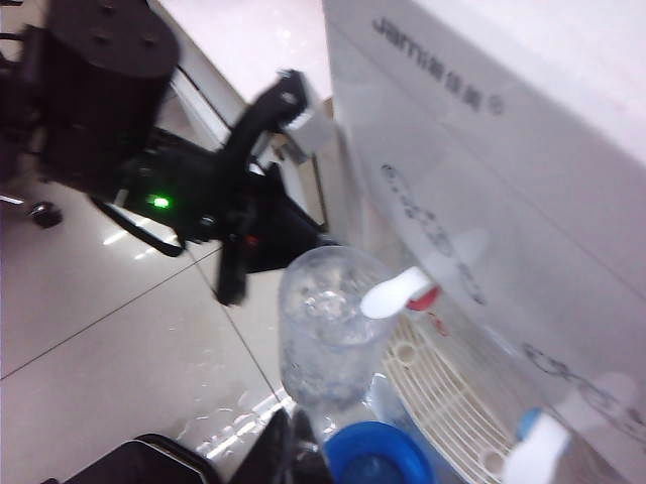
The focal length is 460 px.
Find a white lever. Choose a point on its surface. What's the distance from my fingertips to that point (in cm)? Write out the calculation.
Where the fingertips would meet: pixel (285, 419), depth: about 9.6 cm
White lever: pixel (400, 290), depth: about 27.2 cm
Ahead = object depth - fingertip depth = 27.2 - 9.6 = 17.6 cm
Right of the fingertips: about 5.1 cm
Down from the fingertips: about -0.7 cm
Total distance = sqrt(ahead^2 + right^2 + down^2) = sqrt(17.6^2 + 5.1^2 + (-0.7)^2) = 18.3 cm
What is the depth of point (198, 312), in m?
1.149
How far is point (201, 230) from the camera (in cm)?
28.6
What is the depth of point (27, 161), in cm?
24.9
